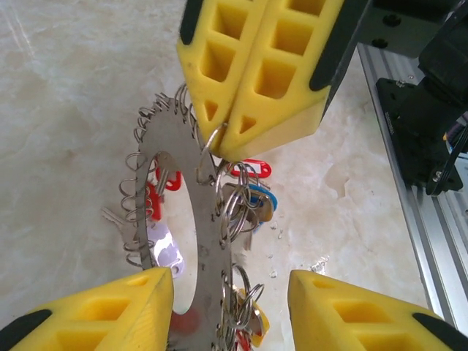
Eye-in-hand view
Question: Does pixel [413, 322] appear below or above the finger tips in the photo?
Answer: Below

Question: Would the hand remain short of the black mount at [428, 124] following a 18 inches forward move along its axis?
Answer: No

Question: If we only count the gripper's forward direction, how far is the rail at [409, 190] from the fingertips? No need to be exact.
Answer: 22 centimetres

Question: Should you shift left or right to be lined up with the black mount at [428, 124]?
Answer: Right

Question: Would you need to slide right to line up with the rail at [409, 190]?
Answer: Yes

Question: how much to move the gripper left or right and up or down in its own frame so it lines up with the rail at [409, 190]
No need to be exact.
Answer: Right 21 centimetres; down 9 centimetres

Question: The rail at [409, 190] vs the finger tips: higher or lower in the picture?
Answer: Higher

